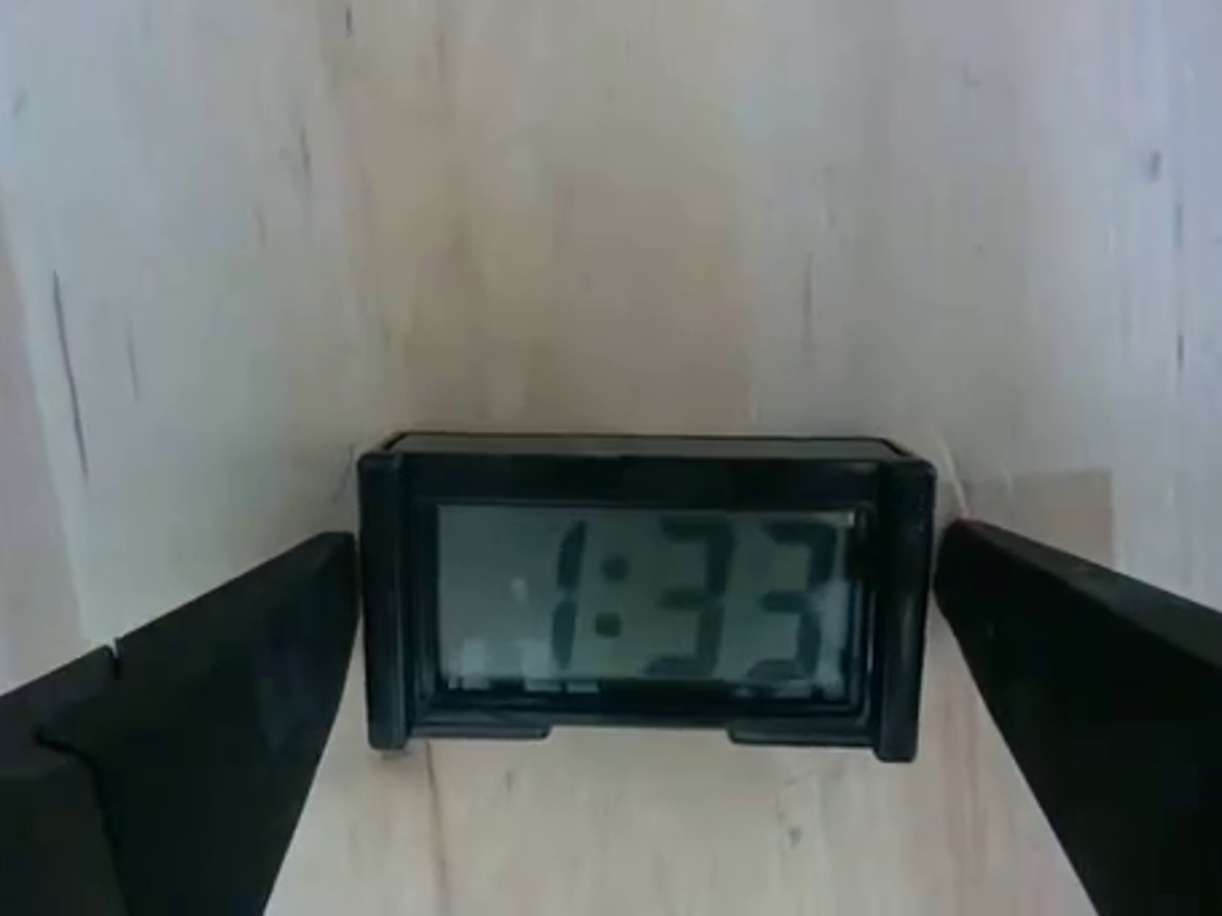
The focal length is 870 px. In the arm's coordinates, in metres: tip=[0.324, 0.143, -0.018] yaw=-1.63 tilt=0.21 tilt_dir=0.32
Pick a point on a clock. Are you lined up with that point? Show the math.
Clock: pixel (643, 594)
Where the gripper would land: (676, 572)
Error right in the picture ≈ -0.004 m
Error up in the picture ≈ 0.002 m
Picture right, in the arm's axes = (cos(yaw), sin(yaw)) = (cos(-1.63), sin(-1.63)) = (-0.059, -0.998)
Picture up, in the arm's axes = (-sin(yaw), cos(yaw)) = (0.998, -0.059)
Move = error right × picture right + error up × picture up = -0.004 × (-0.059, -0.998) + 0.002 × (0.998, -0.059) = (0.002, 0.004) m
Target = tip + move = (0.324, 0.143) + (0.002, 0.004) = (0.326, 0.147) m
Distance to move = √(0.002² + 0.004²) = 0.004 m
Lined up (within 0.02 m)? 0.004 < 0.02, so yes
